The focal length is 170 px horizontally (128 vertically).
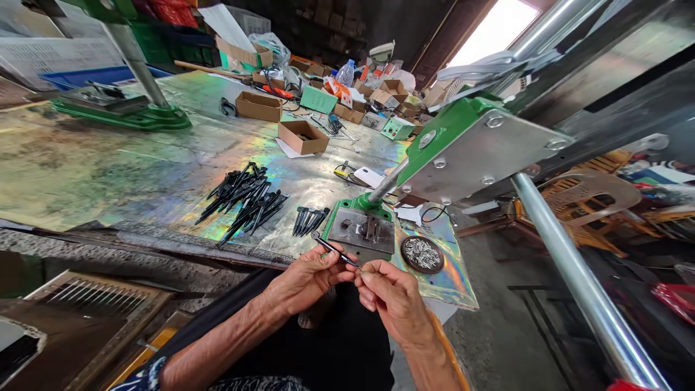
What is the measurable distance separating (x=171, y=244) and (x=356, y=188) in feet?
1.474

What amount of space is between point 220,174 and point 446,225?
0.705 metres

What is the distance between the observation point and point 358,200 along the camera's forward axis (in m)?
0.475

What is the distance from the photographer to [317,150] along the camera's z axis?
61.1cm

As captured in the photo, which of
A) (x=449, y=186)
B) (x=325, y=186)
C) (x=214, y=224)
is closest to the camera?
(x=449, y=186)

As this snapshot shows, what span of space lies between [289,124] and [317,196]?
0.416 m

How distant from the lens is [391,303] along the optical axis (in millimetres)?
179

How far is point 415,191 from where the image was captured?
21.4cm

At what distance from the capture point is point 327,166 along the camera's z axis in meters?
0.589

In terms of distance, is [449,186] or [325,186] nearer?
[449,186]

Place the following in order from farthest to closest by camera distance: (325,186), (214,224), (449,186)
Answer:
(325,186), (214,224), (449,186)

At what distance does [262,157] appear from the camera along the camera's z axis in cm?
52.5

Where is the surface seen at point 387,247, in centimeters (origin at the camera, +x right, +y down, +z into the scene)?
(9.7, 15.0, 37.4)

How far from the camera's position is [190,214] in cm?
35.2

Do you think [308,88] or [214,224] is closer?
[214,224]

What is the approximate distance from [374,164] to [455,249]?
1.541ft

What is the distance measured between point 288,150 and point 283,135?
0.082m

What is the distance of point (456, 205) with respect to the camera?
165.6 cm

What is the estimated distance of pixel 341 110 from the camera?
2.796ft

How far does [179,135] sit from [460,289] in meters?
0.928

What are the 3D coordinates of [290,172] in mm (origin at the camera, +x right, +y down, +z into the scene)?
(-158, -95, 518)

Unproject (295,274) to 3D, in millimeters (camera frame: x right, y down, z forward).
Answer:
(-57, 128, 209)
